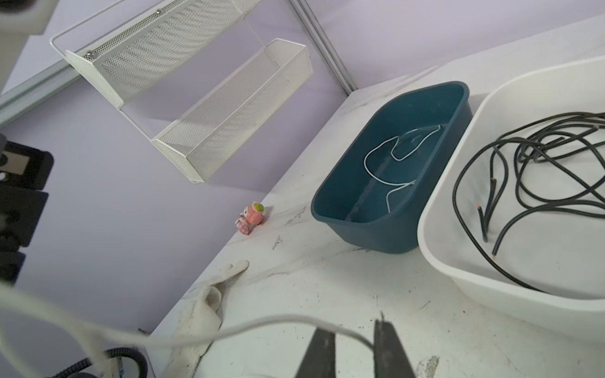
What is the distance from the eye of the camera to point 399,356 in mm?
77

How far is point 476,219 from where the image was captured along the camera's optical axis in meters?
0.295

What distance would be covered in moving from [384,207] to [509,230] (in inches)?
6.57

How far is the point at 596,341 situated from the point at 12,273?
12.85 inches

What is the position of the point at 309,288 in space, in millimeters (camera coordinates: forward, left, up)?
(408, -13, -118)

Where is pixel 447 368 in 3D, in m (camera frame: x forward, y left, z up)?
(0.236, -0.114, -0.131)

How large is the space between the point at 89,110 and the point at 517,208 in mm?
674

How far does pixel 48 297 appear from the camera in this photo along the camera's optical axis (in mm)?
596

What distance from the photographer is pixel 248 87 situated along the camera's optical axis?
28.08 inches

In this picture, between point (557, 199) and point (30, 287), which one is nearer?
point (557, 199)

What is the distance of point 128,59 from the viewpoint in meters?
0.497

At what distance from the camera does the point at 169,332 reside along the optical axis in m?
0.573

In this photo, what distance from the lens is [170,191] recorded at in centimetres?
67.4

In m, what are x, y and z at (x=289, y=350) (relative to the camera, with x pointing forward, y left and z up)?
(0.363, 0.010, -0.166)

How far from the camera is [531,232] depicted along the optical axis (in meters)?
0.250

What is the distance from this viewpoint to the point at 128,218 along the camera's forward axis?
0.643 metres

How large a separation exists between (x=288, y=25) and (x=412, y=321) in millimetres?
730

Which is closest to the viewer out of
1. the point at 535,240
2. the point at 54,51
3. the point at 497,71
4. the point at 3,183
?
the point at 3,183

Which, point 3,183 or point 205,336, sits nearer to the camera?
point 3,183

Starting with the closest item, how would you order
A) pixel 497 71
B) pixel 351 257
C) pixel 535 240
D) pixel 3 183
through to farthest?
pixel 3 183, pixel 535 240, pixel 351 257, pixel 497 71

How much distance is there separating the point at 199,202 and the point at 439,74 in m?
0.561

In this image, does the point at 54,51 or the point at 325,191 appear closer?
the point at 325,191

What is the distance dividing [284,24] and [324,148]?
0.333 m
